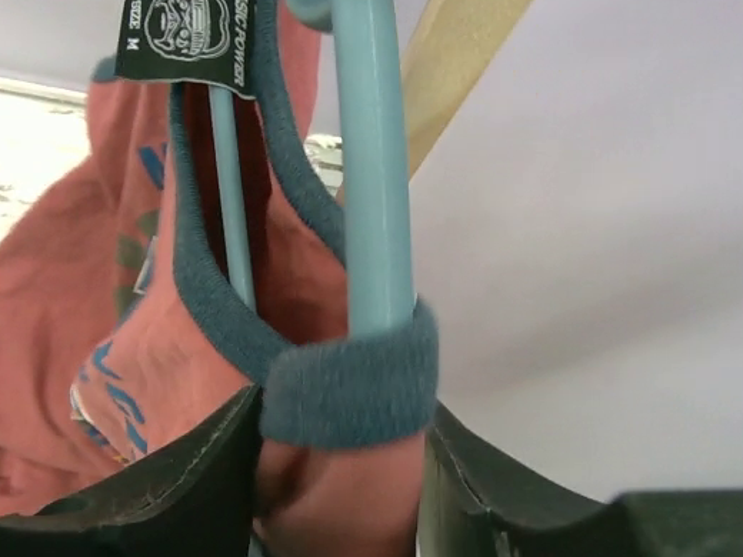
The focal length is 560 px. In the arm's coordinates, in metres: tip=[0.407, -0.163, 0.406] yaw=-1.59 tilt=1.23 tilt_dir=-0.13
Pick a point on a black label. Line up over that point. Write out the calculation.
Black label: at (186, 27)
Where the gripper would land: (333, 398)
Gap right in the image ≈ -0.047 m
Gap up in the image ≈ 0.098 m
Image right, in the arm's axes = (cos(yaw), sin(yaw)) = (cos(-1.59), sin(-1.59)) = (-0.019, -1.000)
Image up, in the arm's axes = (-sin(yaw), cos(yaw)) = (1.000, -0.019)
Move = gap right * image right + gap up * image up = -0.047 * (-0.019, -1.000) + 0.098 * (1.000, -0.019) = (0.099, 0.045) m
New position = tip + move = (0.407, -0.163) + (0.099, 0.045) = (0.506, -0.118) m
Length of the move = sqrt(0.099^2 + 0.045^2) = 0.109 m
Lined up already (within 0.02 m)? 0.109 >= 0.02, so no
